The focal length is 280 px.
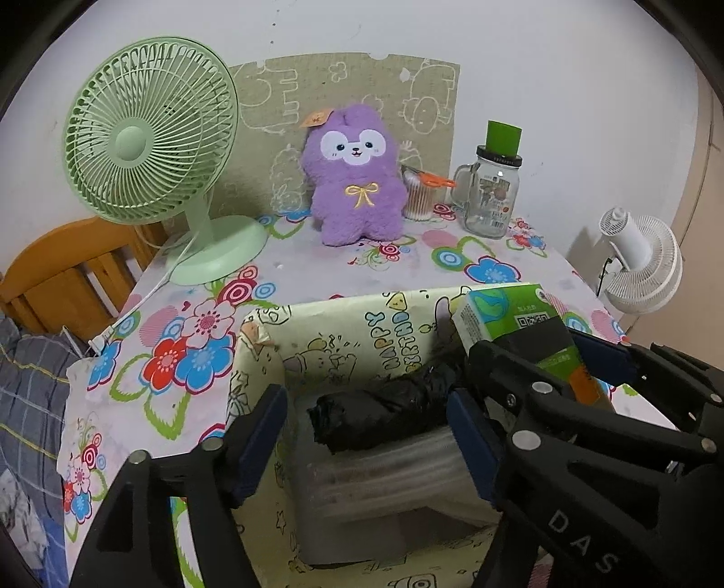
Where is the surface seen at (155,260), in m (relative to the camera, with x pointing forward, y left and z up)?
(0.374, 0.361, 0.096)

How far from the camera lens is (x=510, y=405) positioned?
8.1cm

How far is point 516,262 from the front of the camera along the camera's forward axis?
1.190ft

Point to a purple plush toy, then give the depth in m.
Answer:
(354, 177), 0.331 m

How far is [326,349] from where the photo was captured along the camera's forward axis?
17.2cm

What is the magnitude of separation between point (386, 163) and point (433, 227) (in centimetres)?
13.2

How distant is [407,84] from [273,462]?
509 millimetres

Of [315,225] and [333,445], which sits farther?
[315,225]

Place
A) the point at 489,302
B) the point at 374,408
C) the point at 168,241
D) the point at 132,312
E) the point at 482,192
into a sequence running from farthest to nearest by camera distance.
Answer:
the point at 168,241 > the point at 482,192 > the point at 132,312 > the point at 374,408 > the point at 489,302

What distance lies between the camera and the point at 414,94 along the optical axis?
0.344 metres

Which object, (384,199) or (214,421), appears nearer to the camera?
(214,421)

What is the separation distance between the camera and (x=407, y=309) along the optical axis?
16.5cm

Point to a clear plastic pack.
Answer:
(385, 479)

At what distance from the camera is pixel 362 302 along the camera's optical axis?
0.517ft

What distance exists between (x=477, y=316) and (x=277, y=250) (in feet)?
1.061

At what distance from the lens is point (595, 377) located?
0.338 ft

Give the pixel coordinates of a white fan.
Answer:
[642,262]

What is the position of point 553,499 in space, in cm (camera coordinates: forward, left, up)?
(3.5, -3.5, -3.5)

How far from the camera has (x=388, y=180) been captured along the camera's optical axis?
347mm

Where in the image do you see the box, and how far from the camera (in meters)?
(344, 326), 0.162 meters

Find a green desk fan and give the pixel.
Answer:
(150, 149)

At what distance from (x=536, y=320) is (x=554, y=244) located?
0.682 metres

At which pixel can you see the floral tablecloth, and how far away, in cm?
(452, 267), 34.7 cm
